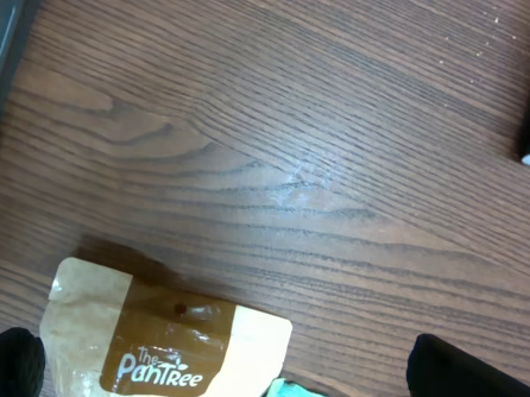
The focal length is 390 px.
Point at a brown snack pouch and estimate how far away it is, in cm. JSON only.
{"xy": [165, 355], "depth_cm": 22.7}
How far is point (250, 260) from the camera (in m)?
0.258
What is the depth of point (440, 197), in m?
0.262
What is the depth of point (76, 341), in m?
0.222
